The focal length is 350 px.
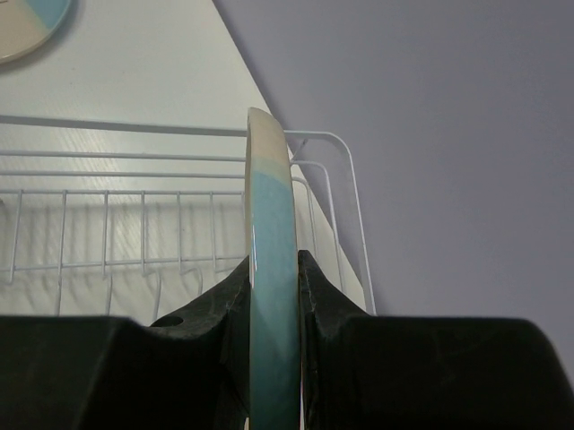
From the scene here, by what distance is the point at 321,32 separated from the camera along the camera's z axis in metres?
0.272

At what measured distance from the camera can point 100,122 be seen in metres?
0.324

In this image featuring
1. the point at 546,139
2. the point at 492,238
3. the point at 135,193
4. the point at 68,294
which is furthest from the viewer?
the point at 135,193

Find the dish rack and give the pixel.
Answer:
[134, 126]

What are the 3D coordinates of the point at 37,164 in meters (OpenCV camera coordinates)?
(-0.224, -0.043, 0.304)

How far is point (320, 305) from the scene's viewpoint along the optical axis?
86mm

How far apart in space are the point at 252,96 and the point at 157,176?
13.8 centimetres

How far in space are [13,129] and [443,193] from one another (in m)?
0.357

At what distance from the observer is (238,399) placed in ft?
0.271

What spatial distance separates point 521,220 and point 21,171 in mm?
374

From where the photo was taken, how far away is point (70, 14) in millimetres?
345

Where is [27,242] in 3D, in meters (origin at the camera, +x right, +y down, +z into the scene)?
(-0.220, 0.024, 0.287)

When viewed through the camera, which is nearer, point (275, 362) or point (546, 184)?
point (275, 362)

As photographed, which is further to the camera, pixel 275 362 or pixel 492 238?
pixel 492 238

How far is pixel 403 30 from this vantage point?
0.686 ft

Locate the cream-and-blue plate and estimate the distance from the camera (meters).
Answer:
(269,179), 0.118 meters

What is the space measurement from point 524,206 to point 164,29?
0.377 meters

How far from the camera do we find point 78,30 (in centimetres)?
34.5

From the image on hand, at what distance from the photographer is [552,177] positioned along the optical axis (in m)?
0.171
